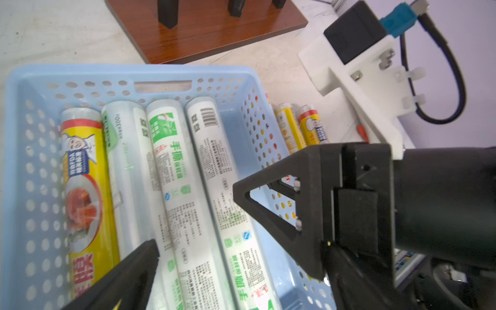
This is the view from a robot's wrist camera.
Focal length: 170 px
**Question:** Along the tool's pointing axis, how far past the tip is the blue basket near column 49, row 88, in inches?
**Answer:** 4.6

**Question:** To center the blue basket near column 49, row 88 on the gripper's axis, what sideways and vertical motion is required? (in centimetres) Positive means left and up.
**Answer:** [19.2, 6.4]

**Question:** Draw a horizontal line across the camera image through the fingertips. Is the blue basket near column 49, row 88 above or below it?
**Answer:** above

